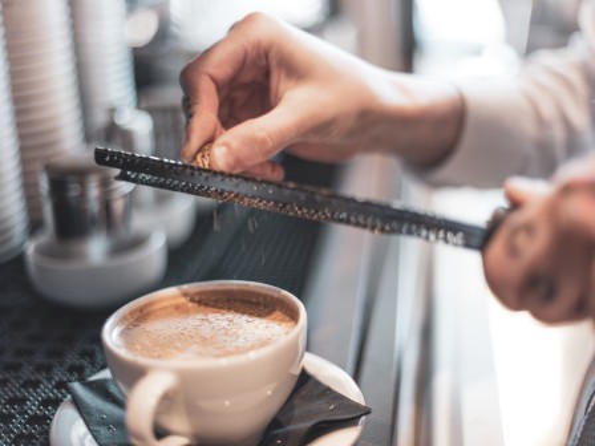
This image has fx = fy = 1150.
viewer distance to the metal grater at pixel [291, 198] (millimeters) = 554
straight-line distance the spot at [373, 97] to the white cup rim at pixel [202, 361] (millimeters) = 315
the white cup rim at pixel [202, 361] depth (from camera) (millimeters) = 541
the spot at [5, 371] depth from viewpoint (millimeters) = 676
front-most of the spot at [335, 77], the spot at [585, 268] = spot at [585, 268]
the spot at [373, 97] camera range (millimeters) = 798
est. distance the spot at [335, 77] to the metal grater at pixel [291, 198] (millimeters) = 211
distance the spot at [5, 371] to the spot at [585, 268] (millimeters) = 349
